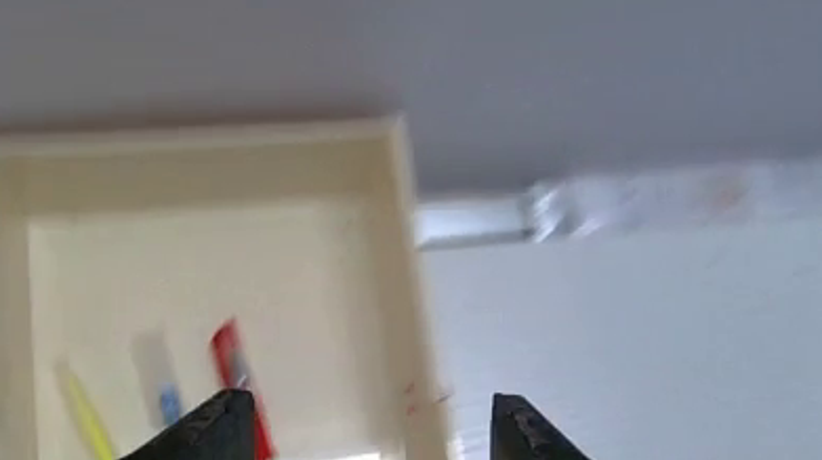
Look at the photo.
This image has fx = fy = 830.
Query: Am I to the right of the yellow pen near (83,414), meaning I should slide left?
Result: yes
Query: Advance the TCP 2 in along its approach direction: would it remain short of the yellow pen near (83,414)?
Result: yes
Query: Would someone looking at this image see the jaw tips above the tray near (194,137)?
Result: no
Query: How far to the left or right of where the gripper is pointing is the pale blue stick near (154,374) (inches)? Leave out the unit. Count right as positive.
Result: -4.1
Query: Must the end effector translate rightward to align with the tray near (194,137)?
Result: no
